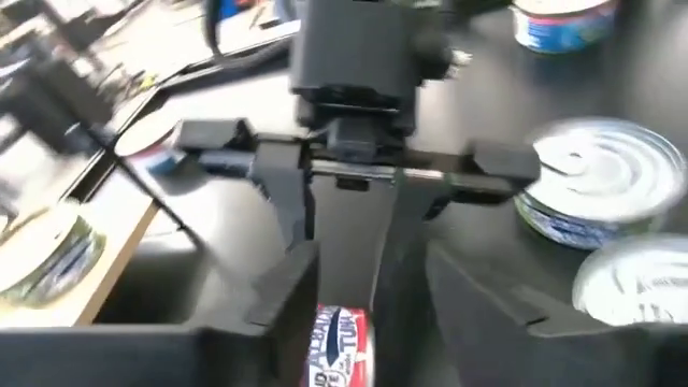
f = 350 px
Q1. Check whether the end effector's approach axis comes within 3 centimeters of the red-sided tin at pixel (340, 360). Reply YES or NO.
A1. NO

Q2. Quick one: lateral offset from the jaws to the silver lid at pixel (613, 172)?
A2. Something like 14.5 centimeters to the right.

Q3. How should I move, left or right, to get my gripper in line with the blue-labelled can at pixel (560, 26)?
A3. Easy: right.

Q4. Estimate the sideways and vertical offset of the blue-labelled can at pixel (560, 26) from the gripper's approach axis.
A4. You'd move 18.9 centimeters to the right and 9.5 centimeters up.

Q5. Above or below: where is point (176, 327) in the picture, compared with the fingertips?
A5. Point (176, 327) appears below the fingertips in the picture.

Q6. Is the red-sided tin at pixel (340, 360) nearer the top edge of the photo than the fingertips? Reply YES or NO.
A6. NO.

